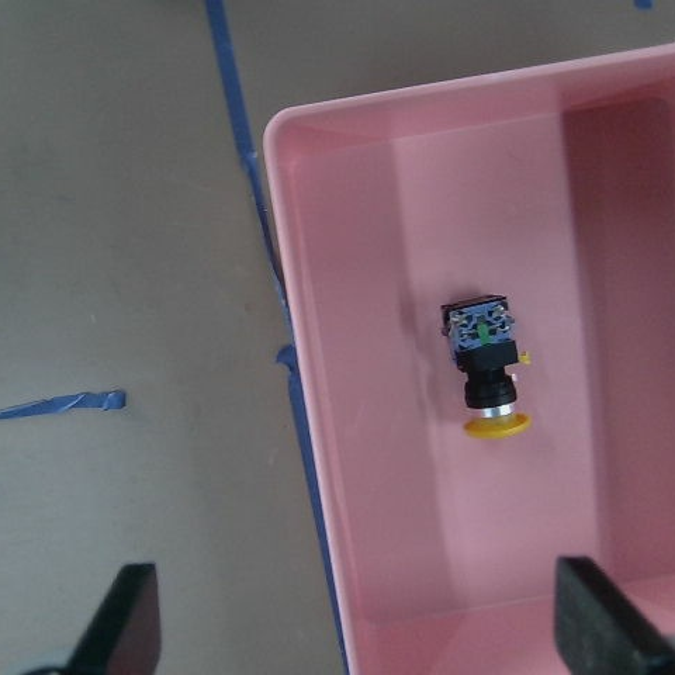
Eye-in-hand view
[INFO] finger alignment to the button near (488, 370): Right: 4 inches, then up: 1 inch.
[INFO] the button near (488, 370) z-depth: 14 inches.
